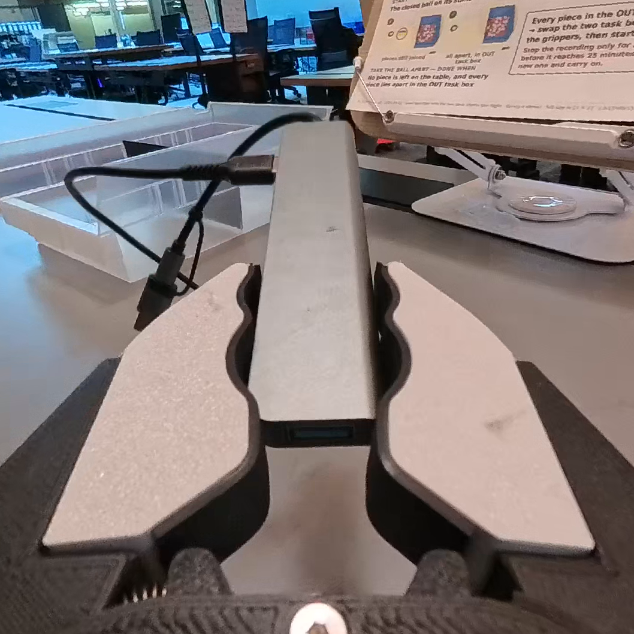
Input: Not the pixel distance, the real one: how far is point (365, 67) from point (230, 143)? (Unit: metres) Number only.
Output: 0.146
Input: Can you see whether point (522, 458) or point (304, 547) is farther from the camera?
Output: point (304, 547)
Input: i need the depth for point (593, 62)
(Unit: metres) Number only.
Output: 0.321
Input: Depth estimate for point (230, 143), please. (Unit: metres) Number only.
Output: 0.432
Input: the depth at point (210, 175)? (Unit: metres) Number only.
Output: 0.180
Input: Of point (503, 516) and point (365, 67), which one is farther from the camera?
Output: point (365, 67)
